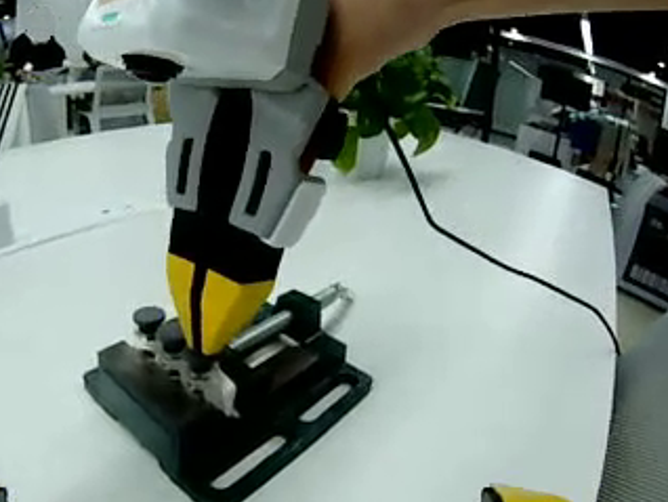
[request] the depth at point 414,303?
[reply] I'd say 42.9 cm.
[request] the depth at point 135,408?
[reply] I'd say 20.3 cm.
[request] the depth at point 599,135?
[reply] I'd say 423.7 cm.
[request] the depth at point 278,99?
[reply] I'd say 16.4 cm.
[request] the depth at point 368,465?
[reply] I'd say 23.9 cm.
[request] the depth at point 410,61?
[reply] I'd say 72.9 cm.
